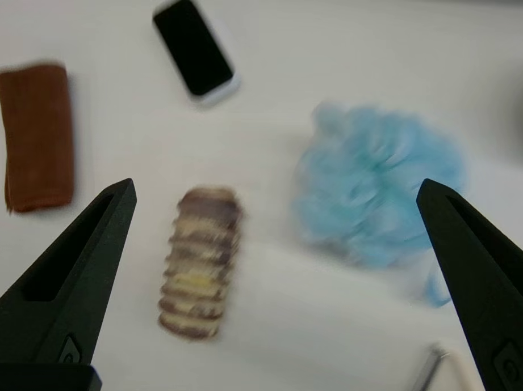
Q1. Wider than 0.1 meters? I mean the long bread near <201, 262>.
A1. no

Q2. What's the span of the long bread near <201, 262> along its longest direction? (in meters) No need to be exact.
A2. 0.15 meters

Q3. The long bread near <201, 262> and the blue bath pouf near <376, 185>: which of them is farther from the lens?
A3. the long bread

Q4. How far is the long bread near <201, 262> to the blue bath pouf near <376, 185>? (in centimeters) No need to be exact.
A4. 18 centimeters

